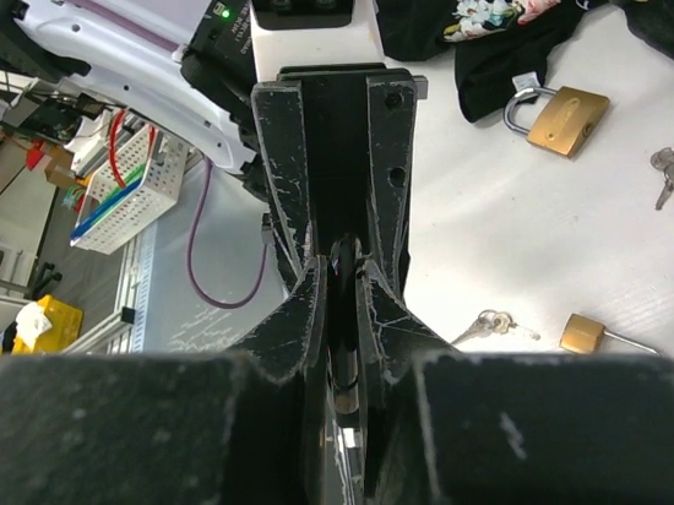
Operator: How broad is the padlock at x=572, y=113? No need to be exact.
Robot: 0.06 m
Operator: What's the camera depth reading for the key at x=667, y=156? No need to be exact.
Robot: 0.40 m
